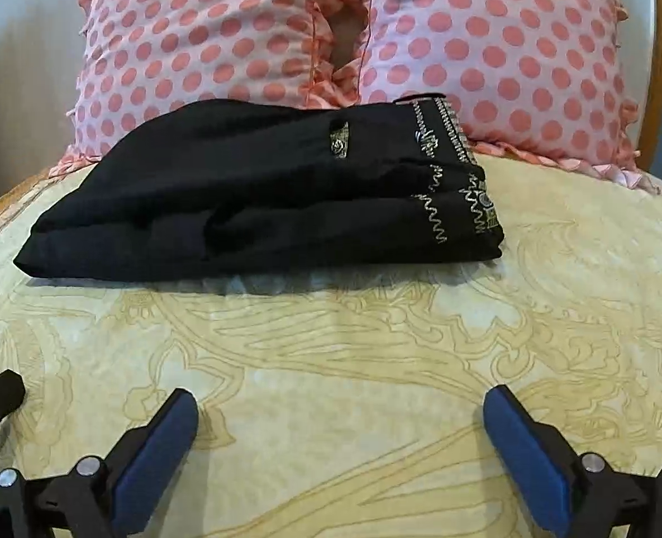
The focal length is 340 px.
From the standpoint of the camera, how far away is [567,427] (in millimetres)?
91

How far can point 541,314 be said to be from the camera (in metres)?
0.139

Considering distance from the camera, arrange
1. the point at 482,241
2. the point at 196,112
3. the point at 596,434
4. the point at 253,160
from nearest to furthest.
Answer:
the point at 596,434, the point at 482,241, the point at 253,160, the point at 196,112

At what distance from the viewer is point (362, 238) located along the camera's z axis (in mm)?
149

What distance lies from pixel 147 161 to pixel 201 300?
15.4 cm

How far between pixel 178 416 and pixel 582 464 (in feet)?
0.372

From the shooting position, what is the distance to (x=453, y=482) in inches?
3.31

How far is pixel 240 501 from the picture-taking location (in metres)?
0.082

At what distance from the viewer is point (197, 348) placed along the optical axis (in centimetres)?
13.3

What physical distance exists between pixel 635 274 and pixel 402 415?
196 mm

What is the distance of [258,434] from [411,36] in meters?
0.429

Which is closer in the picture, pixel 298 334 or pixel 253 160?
pixel 298 334

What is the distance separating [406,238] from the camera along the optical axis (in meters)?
0.150

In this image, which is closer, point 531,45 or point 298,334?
point 298,334

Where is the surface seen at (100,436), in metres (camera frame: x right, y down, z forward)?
(-0.088, 0.060, 0.096)

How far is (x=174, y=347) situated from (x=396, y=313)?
0.097 m

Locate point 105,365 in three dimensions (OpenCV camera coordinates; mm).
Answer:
(-101, 40, 124)

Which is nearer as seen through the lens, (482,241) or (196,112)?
(482,241)

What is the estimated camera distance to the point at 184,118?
28.5cm

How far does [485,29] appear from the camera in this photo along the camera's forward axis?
30.1cm

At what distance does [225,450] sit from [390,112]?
27.4 cm

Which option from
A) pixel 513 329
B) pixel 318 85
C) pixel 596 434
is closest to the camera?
pixel 596 434

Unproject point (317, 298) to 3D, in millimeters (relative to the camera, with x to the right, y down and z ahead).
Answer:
(-6, 13, 155)
